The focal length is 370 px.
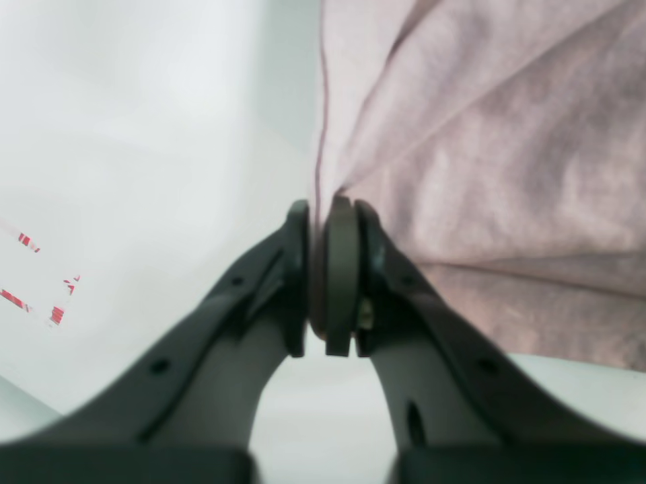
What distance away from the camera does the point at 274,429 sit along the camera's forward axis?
276 mm

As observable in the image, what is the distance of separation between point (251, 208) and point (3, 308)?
263 mm

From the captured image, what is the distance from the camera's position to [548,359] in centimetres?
16.5

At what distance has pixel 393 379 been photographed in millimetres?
90

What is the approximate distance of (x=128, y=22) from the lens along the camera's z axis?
14.2 cm

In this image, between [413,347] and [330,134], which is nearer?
[413,347]

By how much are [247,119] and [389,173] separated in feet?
0.203

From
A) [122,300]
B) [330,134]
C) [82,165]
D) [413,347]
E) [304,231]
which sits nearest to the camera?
[413,347]

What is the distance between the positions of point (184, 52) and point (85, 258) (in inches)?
6.01

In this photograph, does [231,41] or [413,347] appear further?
[231,41]

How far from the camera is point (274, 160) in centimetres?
15.6

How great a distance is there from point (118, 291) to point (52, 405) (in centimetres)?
24.1

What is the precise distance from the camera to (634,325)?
0.153m

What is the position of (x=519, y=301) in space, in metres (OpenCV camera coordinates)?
(0.085, 0.026, 0.156)

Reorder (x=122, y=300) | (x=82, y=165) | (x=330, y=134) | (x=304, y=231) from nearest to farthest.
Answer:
(x=304, y=231) → (x=330, y=134) → (x=82, y=165) → (x=122, y=300)

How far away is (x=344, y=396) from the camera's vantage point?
0.230m

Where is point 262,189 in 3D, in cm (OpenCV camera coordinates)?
(-2.7, -2.3, 16.6)

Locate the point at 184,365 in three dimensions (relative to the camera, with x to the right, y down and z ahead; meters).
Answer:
(-0.024, 0.021, 0.063)

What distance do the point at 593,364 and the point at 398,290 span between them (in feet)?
0.468

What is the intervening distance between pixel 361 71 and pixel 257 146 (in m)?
0.054

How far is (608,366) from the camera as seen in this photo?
165 mm

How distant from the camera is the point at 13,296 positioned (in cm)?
27.9
